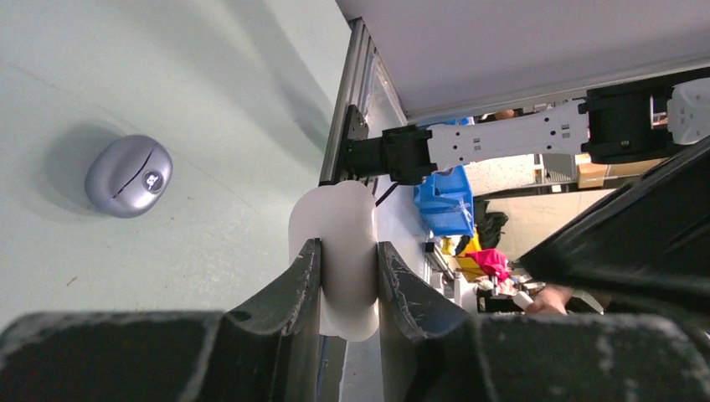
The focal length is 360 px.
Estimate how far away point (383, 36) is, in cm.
75.3
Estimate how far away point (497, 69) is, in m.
0.792
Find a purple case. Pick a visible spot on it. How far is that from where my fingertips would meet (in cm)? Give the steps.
Where the fingertips would meet: at (353, 247), depth ≈ 14.9 cm
Purple case: at (128, 176), depth ≈ 24.7 cm
Forward = object depth − fingertip depth = 24.7 − 14.9 = 9.8 cm
Right of the fingertips ≈ -15.7 cm
Down from the fingertips ≈ -3.6 cm
Straight-line distance = √(forward² + right² + down²) = √(9.8² + (-15.7)² + (-3.6)²) = 18.9 cm
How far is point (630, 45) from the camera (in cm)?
70.4
